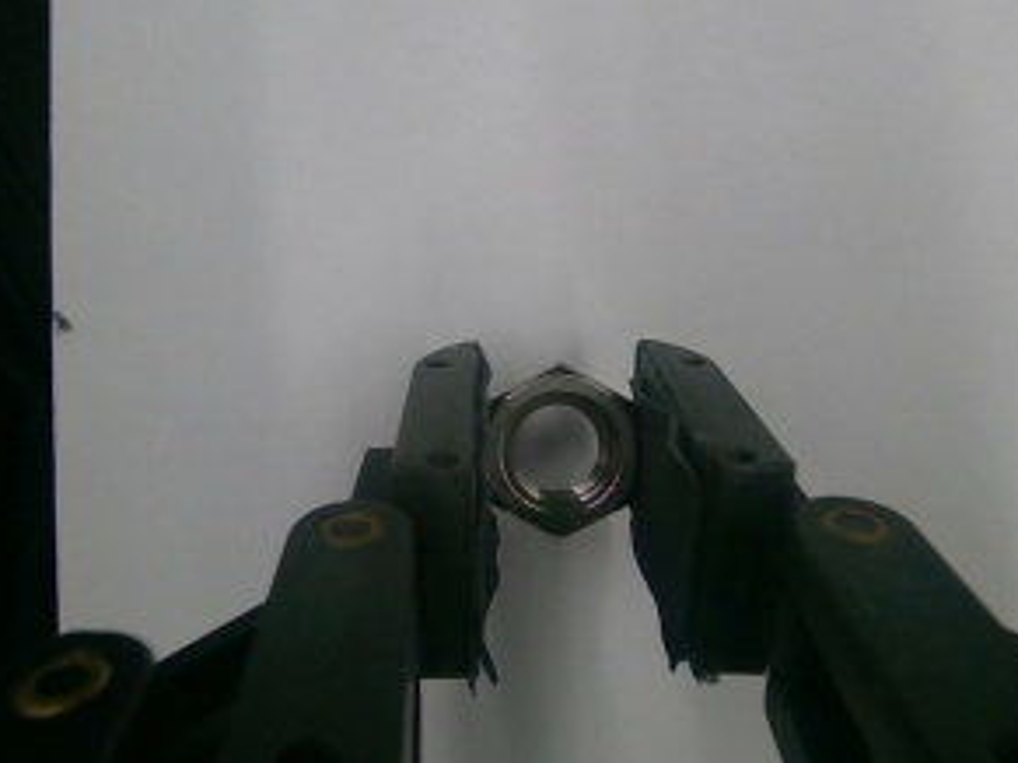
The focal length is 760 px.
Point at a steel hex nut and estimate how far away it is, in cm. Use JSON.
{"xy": [561, 435], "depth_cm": 10.0}
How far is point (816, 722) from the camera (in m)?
0.063
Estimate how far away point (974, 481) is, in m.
0.122
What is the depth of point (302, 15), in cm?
12.6
